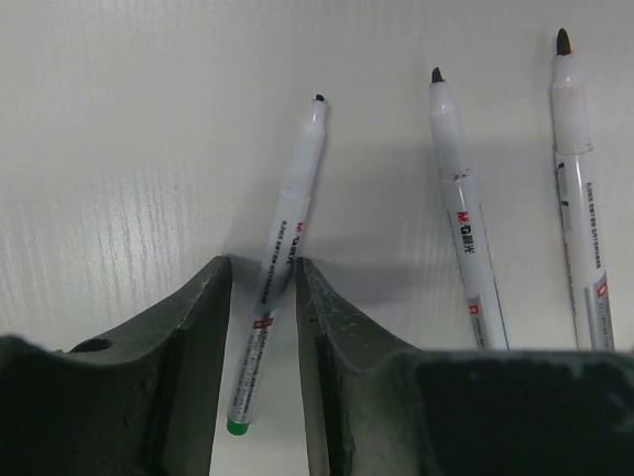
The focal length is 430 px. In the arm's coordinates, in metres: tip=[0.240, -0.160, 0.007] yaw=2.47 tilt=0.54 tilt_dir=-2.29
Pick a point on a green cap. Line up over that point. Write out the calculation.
Green cap: pixel (236, 429)
Going straight down, the gripper lands at: (284, 268)
Offset right in the image ≈ -0.020 m
Offset up in the image ≈ -0.070 m
Image right, in the arm's axes = (cos(yaw), sin(yaw)) = (cos(2.47), sin(2.47)) = (-0.783, 0.622)
Image up, in the arm's axes = (-sin(yaw), cos(yaw)) = (-0.622, -0.783)
Move = offset right * image right + offset up * image up = -0.020 * (-0.783, 0.622) + (-0.070) * (-0.622, -0.783) = (0.059, 0.042) m
New position = tip + move = (0.240, -0.160) + (0.059, 0.042) = (0.299, -0.118) m
Distance to move = sqrt(0.059^2 + 0.042^2) = 0.072 m
Lined up already (within 0.02 m)? 0.072 >= 0.02, so no
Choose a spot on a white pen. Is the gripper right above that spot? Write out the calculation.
White pen: pixel (579, 188)
Going straight down, the gripper lands at: (284, 268)
Offset right in the image ≈ 0.092 m
Offset up in the image ≈ 0.029 m
Image right, in the arm's axes = (cos(yaw), sin(yaw)) = (cos(2.47), sin(2.47)) = (-0.783, 0.622)
Image up, in the arm's axes = (-sin(yaw), cos(yaw)) = (-0.622, -0.783)
Move = offset right * image right + offset up * image up = 0.092 * (-0.783, 0.622) + 0.029 * (-0.622, -0.783) = (-0.090, 0.035) m
New position = tip + move = (0.240, -0.160) + (-0.090, 0.035) = (0.150, -0.125) m
Distance to move = sqrt((-0.090)^2 + 0.035^2) = 0.097 m
Lined up (within 0.02 m)? 0.097 >= 0.02, so no
